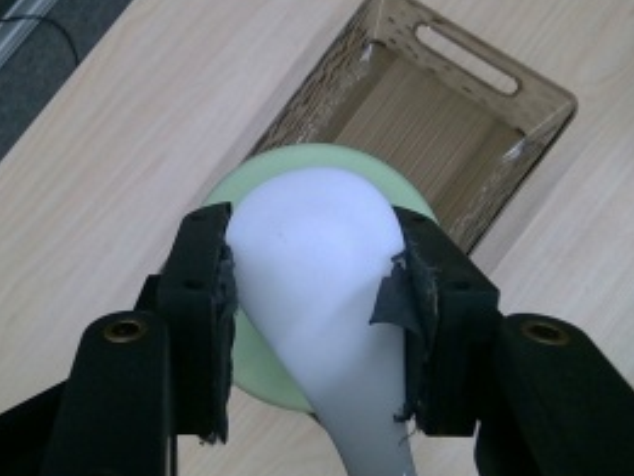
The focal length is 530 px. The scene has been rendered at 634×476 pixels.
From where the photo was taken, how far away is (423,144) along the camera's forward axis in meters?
0.427

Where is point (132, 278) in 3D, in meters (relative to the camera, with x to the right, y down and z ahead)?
(-0.152, 0.033, 0.420)

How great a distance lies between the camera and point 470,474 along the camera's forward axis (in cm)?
40.0

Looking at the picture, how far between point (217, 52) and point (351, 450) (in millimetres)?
406

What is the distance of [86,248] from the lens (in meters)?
0.424

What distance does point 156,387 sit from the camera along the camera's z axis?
5.9cm

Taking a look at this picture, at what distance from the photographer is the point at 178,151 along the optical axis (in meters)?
0.432

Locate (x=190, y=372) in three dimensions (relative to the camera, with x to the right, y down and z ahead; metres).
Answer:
(-0.019, 0.020, 0.078)

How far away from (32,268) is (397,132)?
1.060 feet

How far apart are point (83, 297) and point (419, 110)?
31.3 centimetres

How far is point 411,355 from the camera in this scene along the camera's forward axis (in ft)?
0.299

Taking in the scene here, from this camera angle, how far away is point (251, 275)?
0.098 metres

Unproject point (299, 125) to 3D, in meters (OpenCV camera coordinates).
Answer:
(-0.014, -0.089, 0.412)

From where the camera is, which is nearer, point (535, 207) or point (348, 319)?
point (348, 319)

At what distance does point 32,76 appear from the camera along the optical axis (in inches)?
43.57

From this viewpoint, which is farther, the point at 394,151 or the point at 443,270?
the point at 394,151

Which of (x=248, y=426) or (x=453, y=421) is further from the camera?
(x=248, y=426)

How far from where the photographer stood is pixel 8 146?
1.089 m

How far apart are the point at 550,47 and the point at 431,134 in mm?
117

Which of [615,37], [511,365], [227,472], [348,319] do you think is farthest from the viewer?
[615,37]

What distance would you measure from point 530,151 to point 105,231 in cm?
33.1

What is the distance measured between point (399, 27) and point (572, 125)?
0.504ft

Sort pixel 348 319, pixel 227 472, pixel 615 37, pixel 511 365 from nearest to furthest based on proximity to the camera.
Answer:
pixel 511 365 → pixel 348 319 → pixel 227 472 → pixel 615 37
